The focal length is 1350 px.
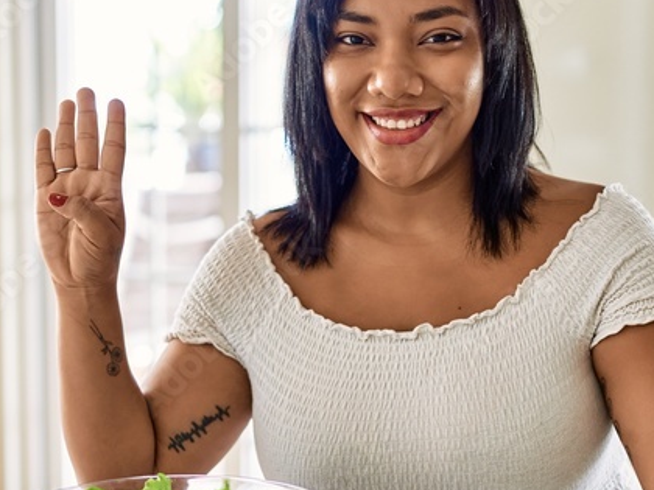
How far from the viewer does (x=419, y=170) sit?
1.58 m

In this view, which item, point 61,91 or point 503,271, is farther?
point 61,91

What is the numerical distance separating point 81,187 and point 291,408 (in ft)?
1.10

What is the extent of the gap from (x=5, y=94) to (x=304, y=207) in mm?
1781

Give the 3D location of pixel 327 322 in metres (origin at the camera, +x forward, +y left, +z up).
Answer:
(1.53, 0.00, -0.09)

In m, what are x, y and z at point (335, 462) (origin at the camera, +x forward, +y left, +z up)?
(1.48, -0.01, -0.24)

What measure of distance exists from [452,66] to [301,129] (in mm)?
230

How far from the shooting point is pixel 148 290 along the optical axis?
3.28 meters

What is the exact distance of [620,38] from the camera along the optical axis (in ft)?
7.07

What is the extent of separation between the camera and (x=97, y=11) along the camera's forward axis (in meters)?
3.26

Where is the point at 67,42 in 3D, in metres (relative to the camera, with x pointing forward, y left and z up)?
(3.31, 0.62, 0.48)

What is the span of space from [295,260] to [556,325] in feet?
1.13

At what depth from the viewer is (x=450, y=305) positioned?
1.52 metres

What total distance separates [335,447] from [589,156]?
35.8 inches

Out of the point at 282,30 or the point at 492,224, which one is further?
the point at 282,30

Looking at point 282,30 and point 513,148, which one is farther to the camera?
point 282,30

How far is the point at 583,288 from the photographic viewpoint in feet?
4.79

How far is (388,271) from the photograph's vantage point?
159 cm

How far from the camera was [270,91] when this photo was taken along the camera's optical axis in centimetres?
301

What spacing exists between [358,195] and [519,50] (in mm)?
264

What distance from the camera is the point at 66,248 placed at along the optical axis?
151cm
